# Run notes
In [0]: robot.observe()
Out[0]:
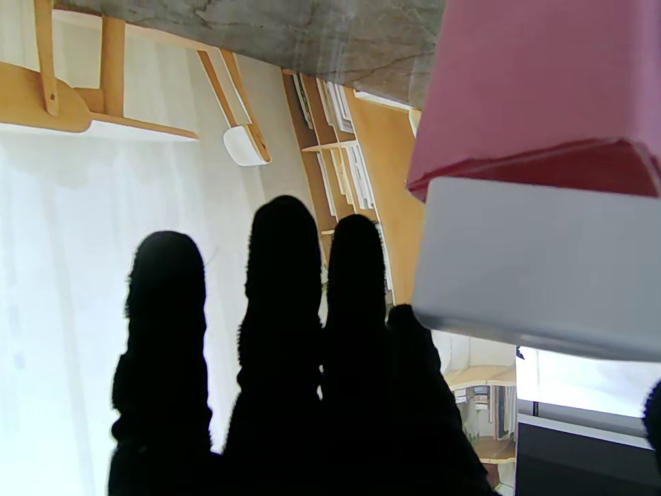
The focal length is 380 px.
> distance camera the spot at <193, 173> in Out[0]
39.2 cm
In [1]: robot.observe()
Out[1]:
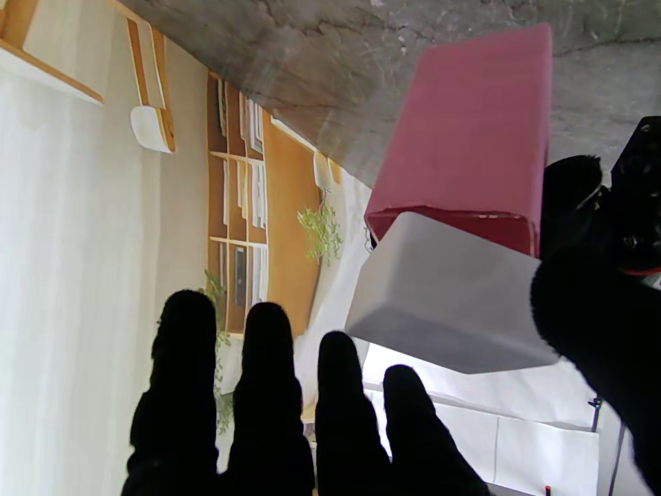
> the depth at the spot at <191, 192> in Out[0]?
38.4 cm
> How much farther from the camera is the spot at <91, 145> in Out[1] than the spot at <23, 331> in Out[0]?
8.0 cm
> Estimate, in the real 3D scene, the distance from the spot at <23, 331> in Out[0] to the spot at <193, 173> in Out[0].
19.1 cm
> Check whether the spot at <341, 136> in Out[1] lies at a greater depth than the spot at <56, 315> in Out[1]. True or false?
true
